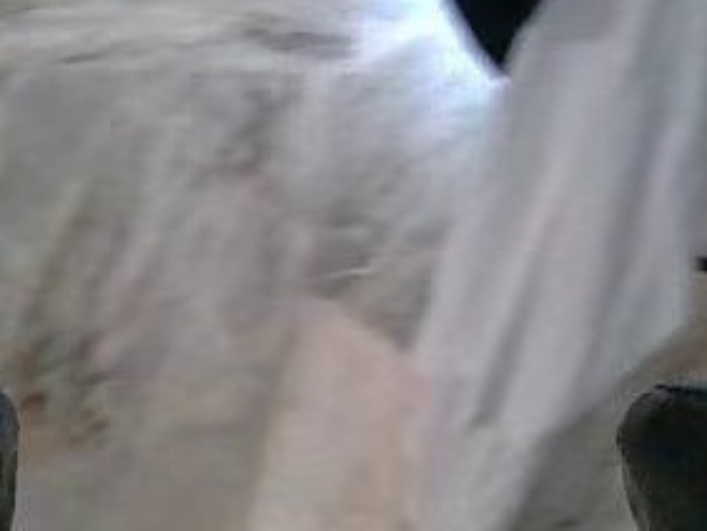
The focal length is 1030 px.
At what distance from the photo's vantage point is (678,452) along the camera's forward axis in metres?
0.097

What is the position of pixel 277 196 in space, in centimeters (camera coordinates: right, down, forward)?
(-9.7, -8.5, 128.1)

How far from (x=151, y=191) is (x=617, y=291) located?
2.890 ft

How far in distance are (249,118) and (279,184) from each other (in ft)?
0.496

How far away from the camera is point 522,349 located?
0.534 metres

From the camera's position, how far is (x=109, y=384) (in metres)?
1.049

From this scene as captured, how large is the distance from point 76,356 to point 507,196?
702mm

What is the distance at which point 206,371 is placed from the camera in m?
1.063

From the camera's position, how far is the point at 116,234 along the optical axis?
1226 millimetres

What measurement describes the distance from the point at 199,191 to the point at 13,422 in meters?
1.203

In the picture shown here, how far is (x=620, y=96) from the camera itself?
1.483ft

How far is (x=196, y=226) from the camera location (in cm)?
123.9

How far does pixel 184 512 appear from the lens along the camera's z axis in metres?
0.934

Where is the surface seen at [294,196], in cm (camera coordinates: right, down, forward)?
(-7.5, -8.5, 128.1)

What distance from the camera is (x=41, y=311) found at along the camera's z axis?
44.35 inches

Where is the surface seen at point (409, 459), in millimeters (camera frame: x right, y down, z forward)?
(55, 190, 983)
